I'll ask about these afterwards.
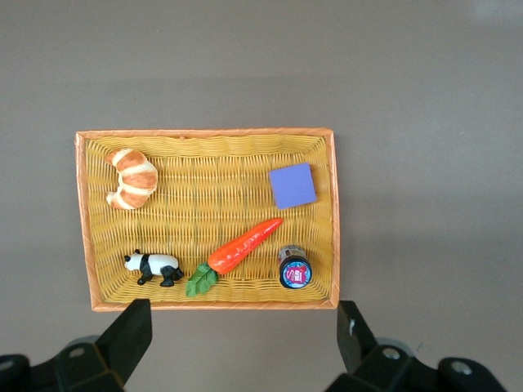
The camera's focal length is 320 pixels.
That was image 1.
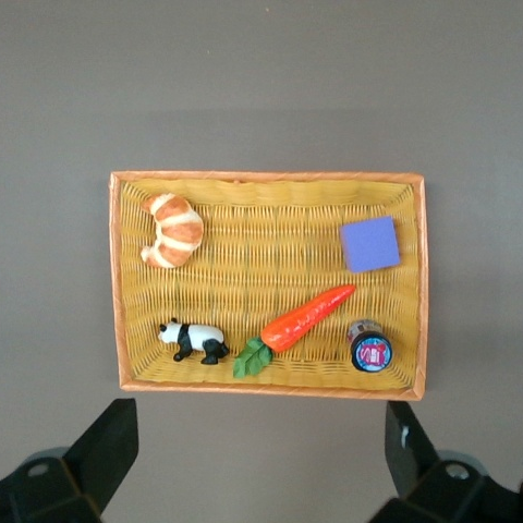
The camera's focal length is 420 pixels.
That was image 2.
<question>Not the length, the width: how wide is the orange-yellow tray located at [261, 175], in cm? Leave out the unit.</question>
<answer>28</answer>
